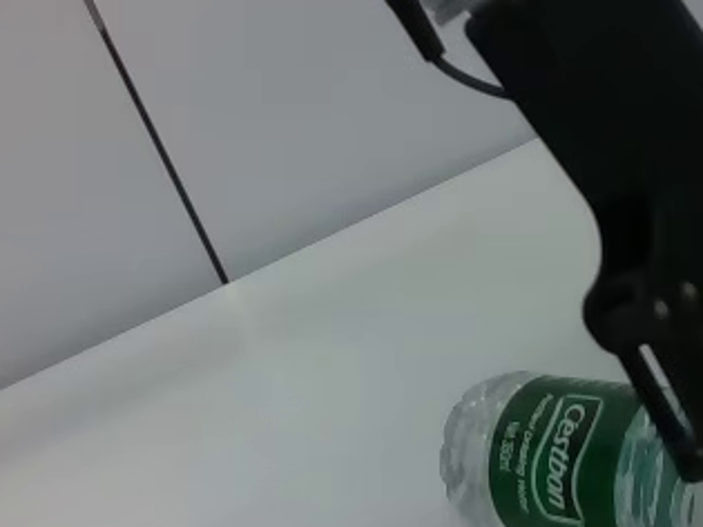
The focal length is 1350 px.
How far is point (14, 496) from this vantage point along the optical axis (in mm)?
683

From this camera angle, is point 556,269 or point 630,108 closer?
point 630,108

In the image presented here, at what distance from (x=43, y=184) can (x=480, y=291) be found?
0.908 ft

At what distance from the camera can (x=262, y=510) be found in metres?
0.57

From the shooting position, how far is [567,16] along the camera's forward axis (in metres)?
0.30

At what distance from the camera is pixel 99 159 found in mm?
817

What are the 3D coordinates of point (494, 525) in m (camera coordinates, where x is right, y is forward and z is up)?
(0.050, 0.467, -0.092)

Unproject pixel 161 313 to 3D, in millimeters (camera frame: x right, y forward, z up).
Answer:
(-117, 858, -32)

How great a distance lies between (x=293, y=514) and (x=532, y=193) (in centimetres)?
30.3

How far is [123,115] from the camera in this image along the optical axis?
2.666ft

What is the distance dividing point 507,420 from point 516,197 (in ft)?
1.17

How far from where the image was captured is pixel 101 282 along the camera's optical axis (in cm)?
84.0

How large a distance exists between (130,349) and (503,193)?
0.783 feet

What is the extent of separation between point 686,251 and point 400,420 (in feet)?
1.00

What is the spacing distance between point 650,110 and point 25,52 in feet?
1.79

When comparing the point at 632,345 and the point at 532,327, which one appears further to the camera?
the point at 532,327

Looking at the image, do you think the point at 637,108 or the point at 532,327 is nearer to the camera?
the point at 637,108

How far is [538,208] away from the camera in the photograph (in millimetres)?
769

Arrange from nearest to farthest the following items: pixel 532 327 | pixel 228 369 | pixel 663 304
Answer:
pixel 663 304
pixel 532 327
pixel 228 369

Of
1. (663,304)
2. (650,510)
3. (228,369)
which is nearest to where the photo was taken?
(663,304)

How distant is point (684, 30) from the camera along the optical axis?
0.30 meters

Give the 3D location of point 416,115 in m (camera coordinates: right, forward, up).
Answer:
(0.041, 0.865, 0.095)

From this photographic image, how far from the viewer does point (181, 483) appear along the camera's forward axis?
62.7cm
